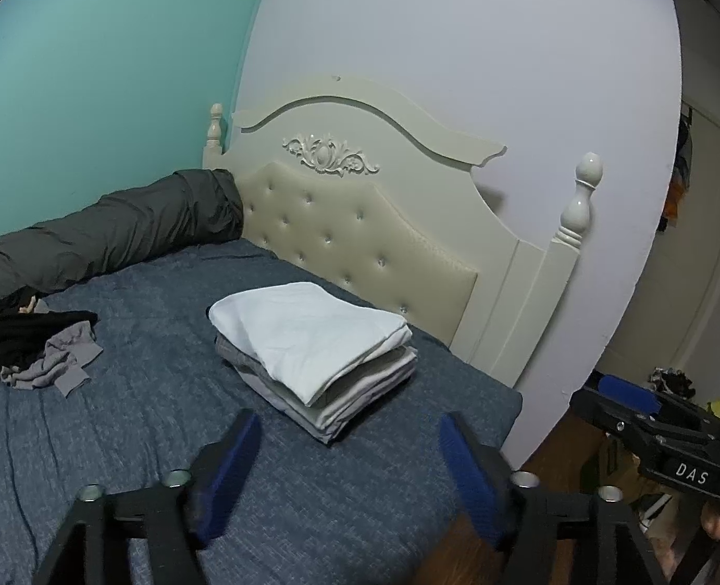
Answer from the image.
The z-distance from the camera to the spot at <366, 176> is 832 millimeters.
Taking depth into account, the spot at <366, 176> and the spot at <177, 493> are 854 millimeters apart.
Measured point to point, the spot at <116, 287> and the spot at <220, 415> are 615 millimeters apart.
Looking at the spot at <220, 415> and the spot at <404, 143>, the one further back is the spot at <404, 143>.
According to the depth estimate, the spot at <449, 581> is 616 millimeters from the camera.
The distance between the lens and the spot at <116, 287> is 785 millimeters.
